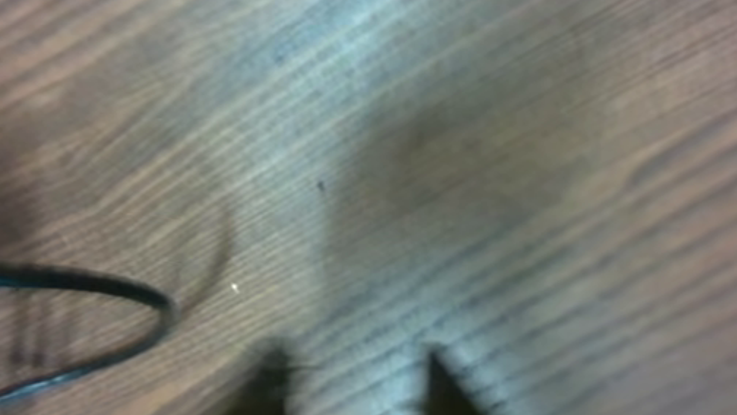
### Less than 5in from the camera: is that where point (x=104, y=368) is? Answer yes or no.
no

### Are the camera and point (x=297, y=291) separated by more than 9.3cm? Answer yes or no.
yes

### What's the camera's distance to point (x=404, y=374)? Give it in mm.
174mm

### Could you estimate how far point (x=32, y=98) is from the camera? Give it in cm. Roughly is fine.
16cm

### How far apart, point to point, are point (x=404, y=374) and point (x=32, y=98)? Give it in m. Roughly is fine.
0.16m

